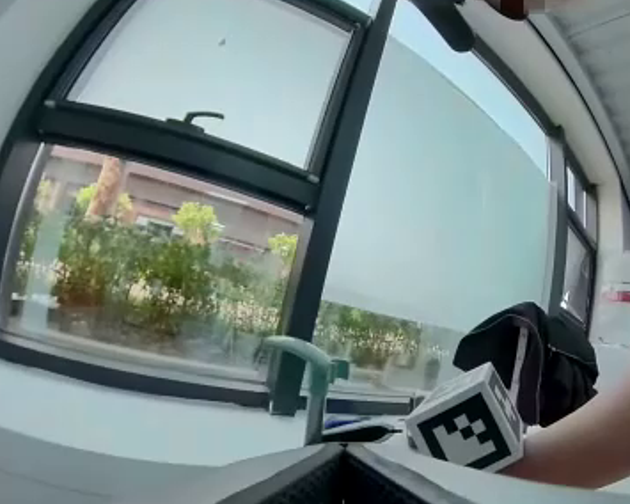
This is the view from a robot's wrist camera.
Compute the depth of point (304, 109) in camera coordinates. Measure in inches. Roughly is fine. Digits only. 35
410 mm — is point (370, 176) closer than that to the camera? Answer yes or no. No
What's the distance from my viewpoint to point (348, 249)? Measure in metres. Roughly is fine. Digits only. 0.90
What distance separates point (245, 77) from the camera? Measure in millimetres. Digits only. 832
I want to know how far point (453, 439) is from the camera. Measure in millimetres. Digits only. 135
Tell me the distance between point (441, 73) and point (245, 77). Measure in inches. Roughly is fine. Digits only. 40
